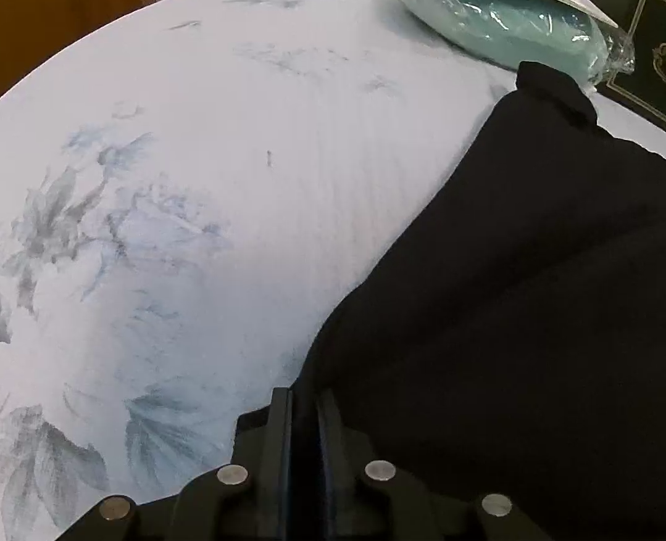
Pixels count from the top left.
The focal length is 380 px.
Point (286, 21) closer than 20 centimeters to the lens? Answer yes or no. no
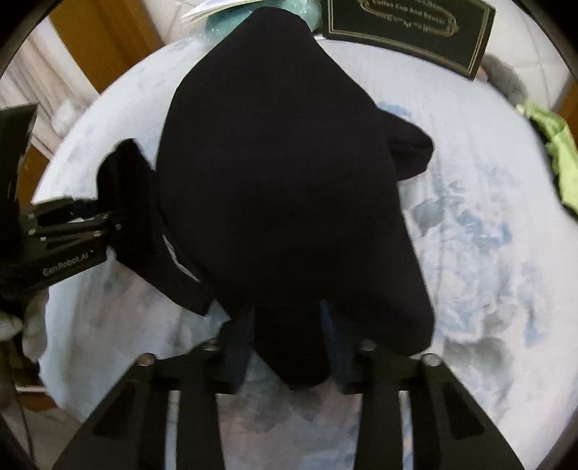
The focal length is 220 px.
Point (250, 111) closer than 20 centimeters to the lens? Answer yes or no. yes
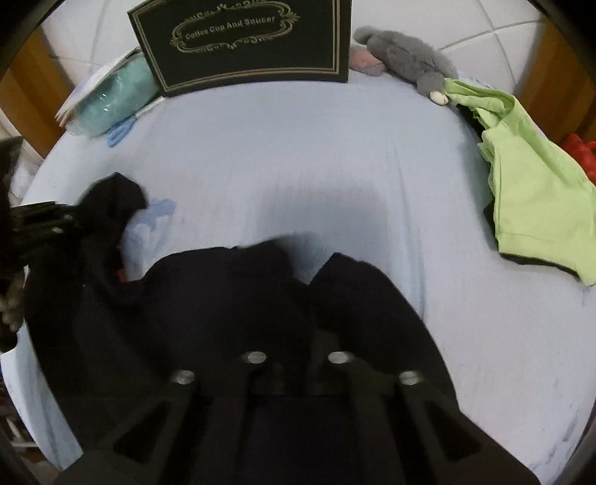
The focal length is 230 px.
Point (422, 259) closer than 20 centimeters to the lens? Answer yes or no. yes
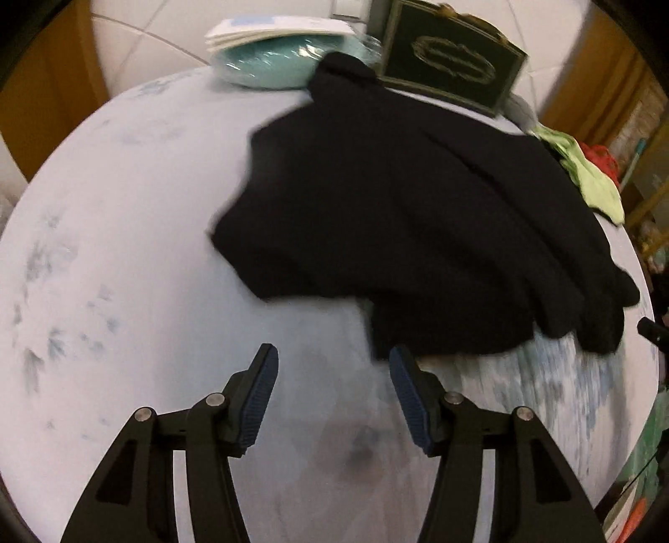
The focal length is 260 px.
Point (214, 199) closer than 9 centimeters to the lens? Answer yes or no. no
